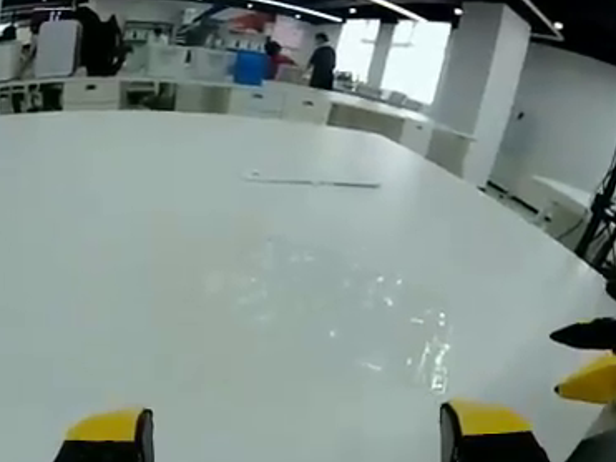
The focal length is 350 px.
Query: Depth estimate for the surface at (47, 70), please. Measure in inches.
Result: It's roughly 59.5in from the lens.
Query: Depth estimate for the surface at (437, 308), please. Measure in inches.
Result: It's roughly 14.8in from the lens.
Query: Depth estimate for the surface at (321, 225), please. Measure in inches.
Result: It's roughly 19.8in from the lens.
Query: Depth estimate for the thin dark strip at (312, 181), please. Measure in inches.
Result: It's roughly 26.3in from the lens.
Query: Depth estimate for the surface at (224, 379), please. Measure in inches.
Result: It's roughly 9.1in from the lens.
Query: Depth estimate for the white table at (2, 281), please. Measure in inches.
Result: It's roughly 9.3in from the lens.
